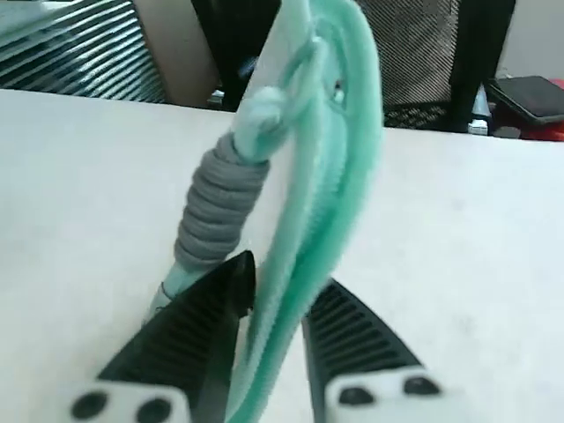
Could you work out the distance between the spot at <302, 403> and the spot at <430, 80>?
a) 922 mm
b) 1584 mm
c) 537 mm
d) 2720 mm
c
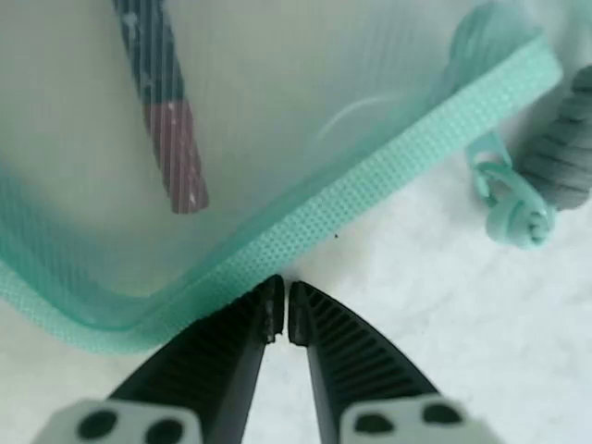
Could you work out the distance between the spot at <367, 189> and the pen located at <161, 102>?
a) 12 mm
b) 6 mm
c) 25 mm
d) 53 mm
d
